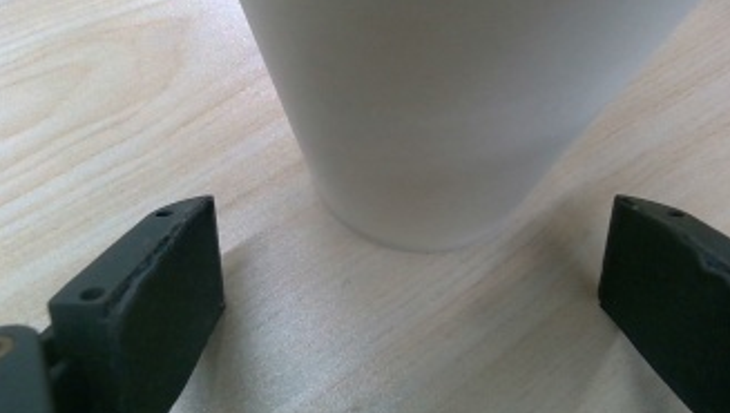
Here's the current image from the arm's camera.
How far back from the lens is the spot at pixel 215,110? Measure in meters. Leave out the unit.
0.124

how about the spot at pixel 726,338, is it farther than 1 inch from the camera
yep

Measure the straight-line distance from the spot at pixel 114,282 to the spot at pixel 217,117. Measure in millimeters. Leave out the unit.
71

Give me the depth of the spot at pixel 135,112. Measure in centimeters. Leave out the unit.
12.4

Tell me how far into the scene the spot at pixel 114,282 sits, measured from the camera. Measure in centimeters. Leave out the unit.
6.1

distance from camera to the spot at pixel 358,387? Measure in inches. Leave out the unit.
3.7

